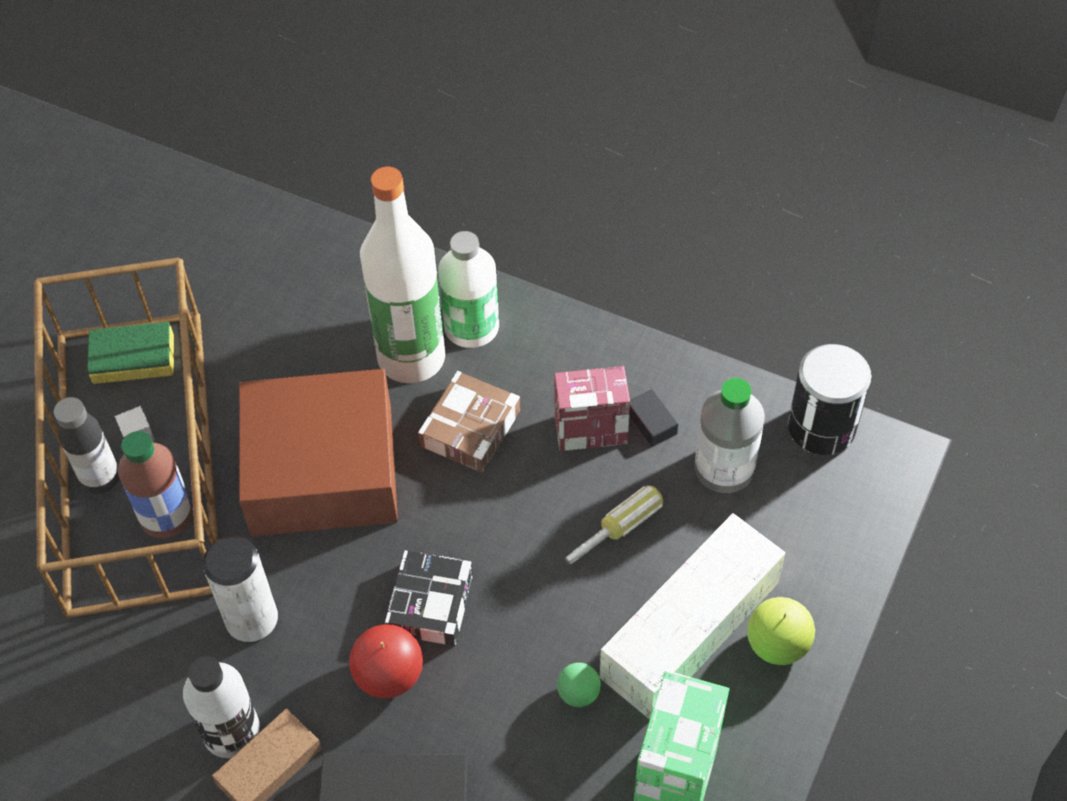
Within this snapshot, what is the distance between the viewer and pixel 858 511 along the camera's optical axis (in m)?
1.735

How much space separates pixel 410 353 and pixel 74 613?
443 mm

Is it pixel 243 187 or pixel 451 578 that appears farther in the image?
pixel 243 187

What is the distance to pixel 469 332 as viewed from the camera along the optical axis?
1.834 metres

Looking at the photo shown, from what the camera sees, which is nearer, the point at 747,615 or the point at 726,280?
the point at 747,615

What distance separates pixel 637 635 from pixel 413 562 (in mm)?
251

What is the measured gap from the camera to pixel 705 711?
4.752 ft

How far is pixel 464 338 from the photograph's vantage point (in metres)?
1.845

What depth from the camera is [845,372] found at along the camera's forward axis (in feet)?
5.575

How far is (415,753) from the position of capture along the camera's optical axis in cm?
159.6

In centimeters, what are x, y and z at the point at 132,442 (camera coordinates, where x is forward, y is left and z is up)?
(162.7, 39.8, -4.2)

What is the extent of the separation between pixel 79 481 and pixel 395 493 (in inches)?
13.35

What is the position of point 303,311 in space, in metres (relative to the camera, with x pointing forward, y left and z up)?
(1.890, 0.264, 0.102)

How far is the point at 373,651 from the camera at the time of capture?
1.585m

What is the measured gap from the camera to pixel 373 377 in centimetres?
174.9

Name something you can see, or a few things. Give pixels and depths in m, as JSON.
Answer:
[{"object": "bottle", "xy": [469, 292], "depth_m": 1.773}]

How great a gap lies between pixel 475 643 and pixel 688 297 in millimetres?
1225
